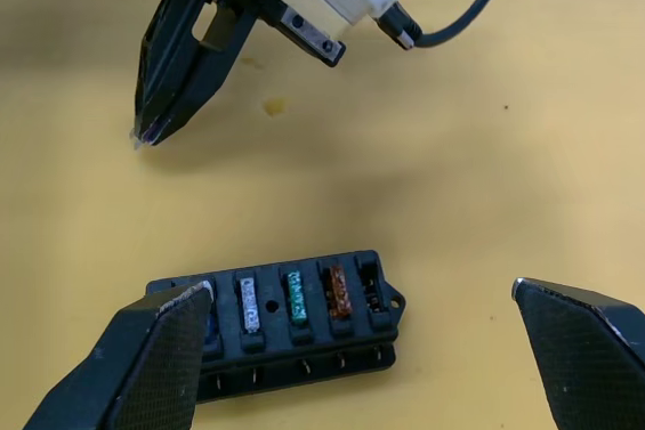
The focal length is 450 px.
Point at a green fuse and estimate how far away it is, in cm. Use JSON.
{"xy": [295, 276], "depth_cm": 16.4}
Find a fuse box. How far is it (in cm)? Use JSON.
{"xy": [307, 321], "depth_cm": 15.8}
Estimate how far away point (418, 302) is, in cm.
19.8
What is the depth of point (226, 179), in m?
0.213
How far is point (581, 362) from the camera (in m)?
0.078
